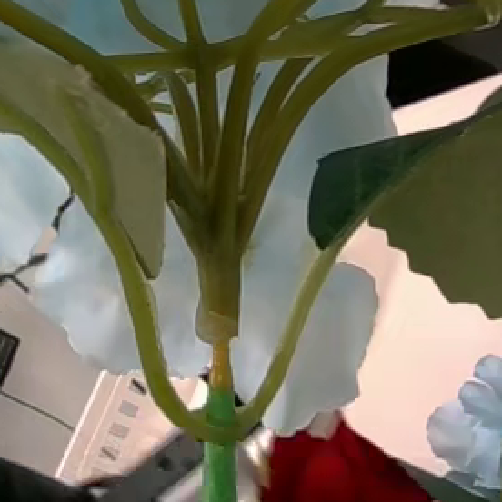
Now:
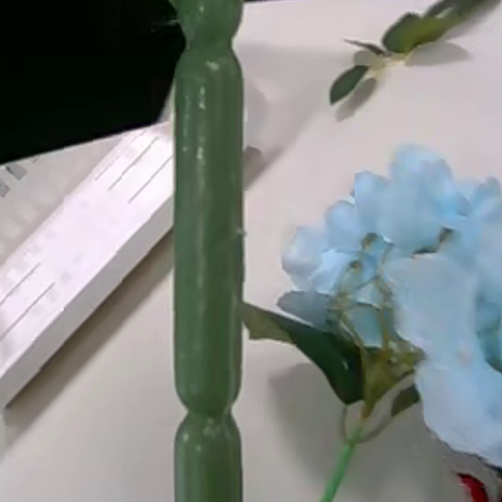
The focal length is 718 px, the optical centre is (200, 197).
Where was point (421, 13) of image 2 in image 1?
[464, 122]
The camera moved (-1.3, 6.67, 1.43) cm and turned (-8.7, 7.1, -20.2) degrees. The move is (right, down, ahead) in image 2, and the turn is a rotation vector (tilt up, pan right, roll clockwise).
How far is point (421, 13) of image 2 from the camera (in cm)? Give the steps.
Same point in image 1: (464, 122)
Lens distortion: small
Without the rotation = (464, 122) rotated by (8.7, -7.1, 20.2) degrees = (400, 96)
Disparity in y = 96 - 13 = 83 px
Pixels from centre = 96 - 197 = -101 px
Depth = (focal length * move down - pixels from centre * move ahead) / disparity = (718 * 6.67 - (-101) * 1.43) / 83 = (4789.06 - (-144.43)) / 83 = 4933.49 / 83 = 59.4 cm
